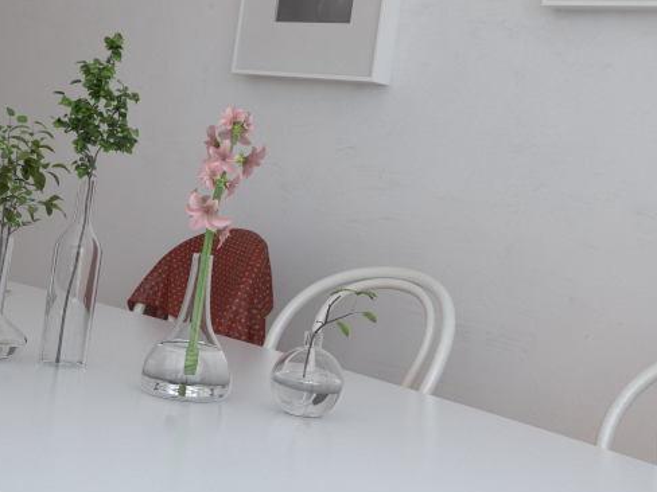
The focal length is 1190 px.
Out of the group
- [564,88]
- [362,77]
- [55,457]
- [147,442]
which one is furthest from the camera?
[362,77]

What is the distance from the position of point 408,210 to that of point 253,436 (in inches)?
45.0

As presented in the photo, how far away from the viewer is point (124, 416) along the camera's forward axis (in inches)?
50.3

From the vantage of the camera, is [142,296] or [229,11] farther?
[229,11]

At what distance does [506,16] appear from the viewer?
2202 millimetres

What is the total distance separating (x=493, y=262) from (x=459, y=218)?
117 mm

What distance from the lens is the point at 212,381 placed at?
1.39 meters

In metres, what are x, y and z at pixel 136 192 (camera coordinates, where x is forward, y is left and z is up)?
(2.94, 0.46, 0.13)

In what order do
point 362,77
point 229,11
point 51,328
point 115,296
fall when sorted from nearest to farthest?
point 51,328 < point 362,77 < point 229,11 < point 115,296

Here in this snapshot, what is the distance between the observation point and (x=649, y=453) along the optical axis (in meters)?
1.95

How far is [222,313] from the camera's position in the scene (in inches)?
86.6

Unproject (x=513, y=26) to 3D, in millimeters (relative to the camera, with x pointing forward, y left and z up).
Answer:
(2189, -344, 410)

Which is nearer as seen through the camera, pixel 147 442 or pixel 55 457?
pixel 55 457

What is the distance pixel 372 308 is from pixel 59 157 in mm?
1168

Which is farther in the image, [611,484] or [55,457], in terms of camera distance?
[611,484]

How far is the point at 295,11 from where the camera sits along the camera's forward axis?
8.30ft

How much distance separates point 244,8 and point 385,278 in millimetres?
925

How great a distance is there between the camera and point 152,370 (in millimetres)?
1396

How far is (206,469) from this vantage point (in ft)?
3.60

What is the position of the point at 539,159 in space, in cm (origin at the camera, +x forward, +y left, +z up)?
(213, -38, 16)

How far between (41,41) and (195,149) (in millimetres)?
745

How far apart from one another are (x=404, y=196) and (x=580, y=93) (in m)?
0.44

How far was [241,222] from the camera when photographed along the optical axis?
2677 millimetres
